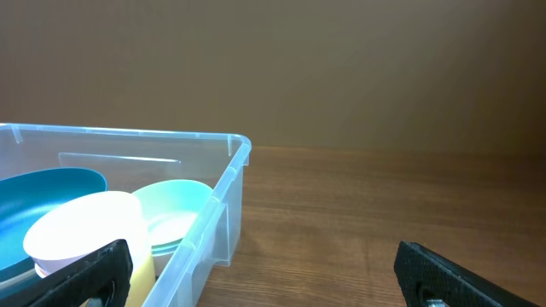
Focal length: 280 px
Along the approach axis, how far is the light blue bowl at (35, 191) ahead of the jaws? (Unit: inches) Answer in a sentence.
The gripper's remaining advance to be level with the light blue bowl at (35, 191) is 9.6 inches.

How far do I need to slide sideways to line up with the light blue bowl at (35, 191)? (Unit: inches) Answer in a sentence.
The off-center distance of the light blue bowl at (35, 191) from the gripper centerline is 12.7 inches to the left.

